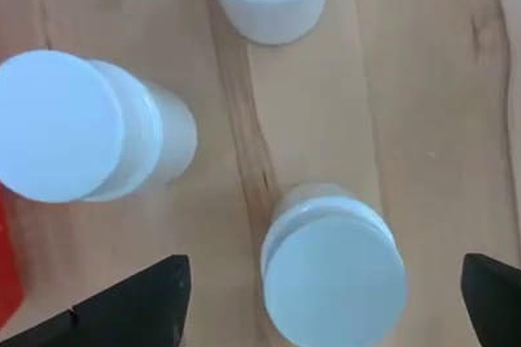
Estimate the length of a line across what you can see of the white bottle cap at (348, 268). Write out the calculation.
Real size ≈ 3.5 cm
Endpoints: (261, 277), (403, 263)
Size in the image = √((403 - 261)² + (277 - 263)²) = 143 px
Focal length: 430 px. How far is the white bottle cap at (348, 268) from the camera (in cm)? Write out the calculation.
Depth = focal length · real size / size in the image = 430 · 3.5 / 143 = 10.5 cm
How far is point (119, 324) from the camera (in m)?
0.070
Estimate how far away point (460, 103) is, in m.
0.169
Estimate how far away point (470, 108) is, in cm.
16.9
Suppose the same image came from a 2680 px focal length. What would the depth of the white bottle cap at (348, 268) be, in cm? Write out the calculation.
Depth = focal length · real size / size in the image = 2680 · 3.5 / 143 = 65.6 cm
